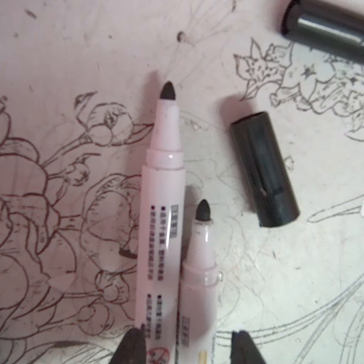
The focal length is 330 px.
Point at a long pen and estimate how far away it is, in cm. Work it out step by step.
Position in the image: (163, 201)
Opposite edges: (136, 271), (180, 271)
Apparent span = 180 - 136 = 44 px
Actual span ≈ 1.3 cm
Distance from the camera = focal length · actual span / apparent span = 330 · 1.3 / 44 = 9.8 cm
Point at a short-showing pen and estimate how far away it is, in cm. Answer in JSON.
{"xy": [196, 276], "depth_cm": 10.5}
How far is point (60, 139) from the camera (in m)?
0.103
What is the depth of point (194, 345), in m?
0.106
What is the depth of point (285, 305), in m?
0.126
